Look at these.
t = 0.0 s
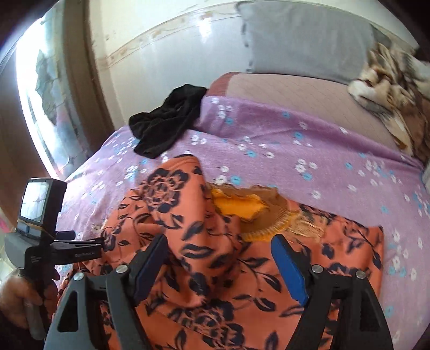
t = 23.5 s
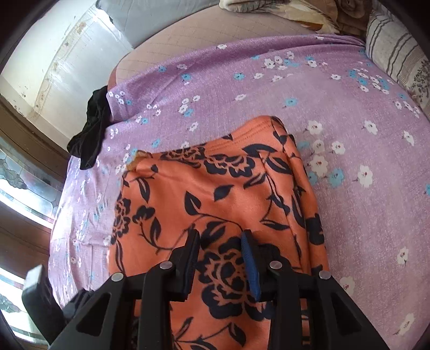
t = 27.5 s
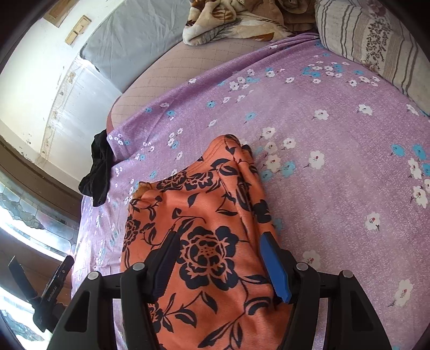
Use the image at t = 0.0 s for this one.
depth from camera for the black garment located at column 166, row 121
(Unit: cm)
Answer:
49.5cm
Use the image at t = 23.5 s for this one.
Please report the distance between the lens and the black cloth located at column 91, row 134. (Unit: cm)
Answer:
45.6cm
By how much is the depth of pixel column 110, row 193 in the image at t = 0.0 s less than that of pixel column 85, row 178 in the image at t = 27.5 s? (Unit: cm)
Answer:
23.5cm
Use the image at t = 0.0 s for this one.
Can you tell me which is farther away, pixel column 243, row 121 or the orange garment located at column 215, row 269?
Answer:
pixel column 243, row 121
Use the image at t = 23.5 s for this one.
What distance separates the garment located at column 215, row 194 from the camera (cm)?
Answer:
15.5cm
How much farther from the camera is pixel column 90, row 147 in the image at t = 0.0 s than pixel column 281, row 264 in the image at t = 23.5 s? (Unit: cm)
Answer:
77.1cm
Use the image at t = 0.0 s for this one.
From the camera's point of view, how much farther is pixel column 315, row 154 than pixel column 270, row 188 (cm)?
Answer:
7.2cm
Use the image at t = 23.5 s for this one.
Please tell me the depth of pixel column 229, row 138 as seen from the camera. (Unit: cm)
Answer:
20.1cm
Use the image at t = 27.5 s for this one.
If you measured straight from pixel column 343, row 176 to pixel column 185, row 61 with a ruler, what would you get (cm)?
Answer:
49.1cm
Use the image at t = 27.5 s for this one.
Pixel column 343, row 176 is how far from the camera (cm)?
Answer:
14.5cm
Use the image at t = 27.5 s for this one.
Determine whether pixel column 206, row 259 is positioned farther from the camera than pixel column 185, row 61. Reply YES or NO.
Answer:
NO
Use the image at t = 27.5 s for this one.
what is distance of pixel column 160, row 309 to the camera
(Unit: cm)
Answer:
13.9cm
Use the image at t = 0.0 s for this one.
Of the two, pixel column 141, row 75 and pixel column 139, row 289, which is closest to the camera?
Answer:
pixel column 139, row 289
